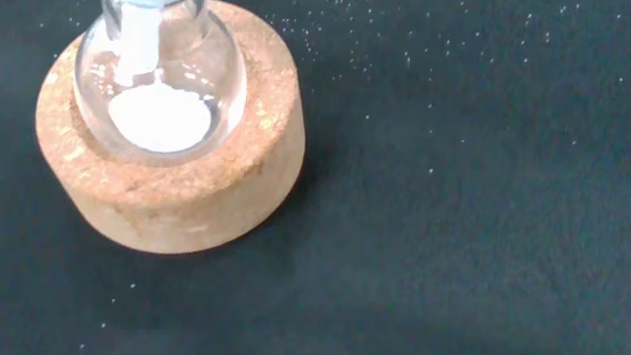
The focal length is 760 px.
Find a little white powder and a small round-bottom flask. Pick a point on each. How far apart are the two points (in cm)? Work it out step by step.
Little white powder: at (159, 118), depth: about 20.7 cm
Small round-bottom flask: at (159, 62), depth: about 19.9 cm
Gap in the image plane: about 1.4 cm
Depth gap = 20.7 - 19.9 = 0.8 cm
Total distance = sqrt(gap in the image plane^2 + depth gap^2) = sqrt(1.4^2 + 0.8^2) = 1.6 cm
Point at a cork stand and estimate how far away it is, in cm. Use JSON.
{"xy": [198, 205], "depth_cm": 20.5}
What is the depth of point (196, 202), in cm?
20.4
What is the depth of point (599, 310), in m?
0.201
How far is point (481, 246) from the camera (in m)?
0.215
